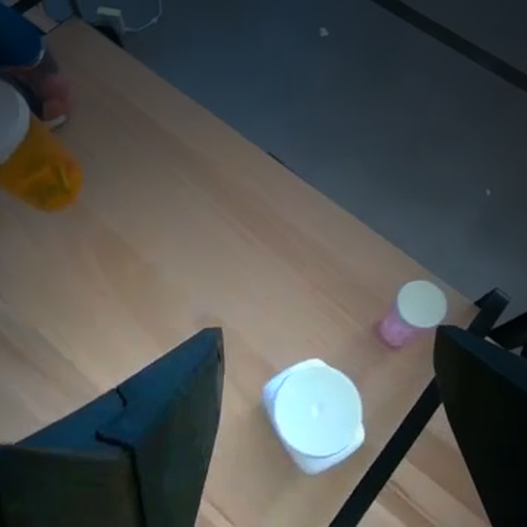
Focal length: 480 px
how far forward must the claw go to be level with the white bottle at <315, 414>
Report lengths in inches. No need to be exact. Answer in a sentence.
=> That'd be 3in.
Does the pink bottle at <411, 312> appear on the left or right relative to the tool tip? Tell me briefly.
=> My answer: right.
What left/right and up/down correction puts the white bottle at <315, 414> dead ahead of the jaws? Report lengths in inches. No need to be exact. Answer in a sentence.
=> Translate 0in left and 3in down.
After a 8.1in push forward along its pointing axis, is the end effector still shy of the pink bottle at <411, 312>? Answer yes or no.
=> no
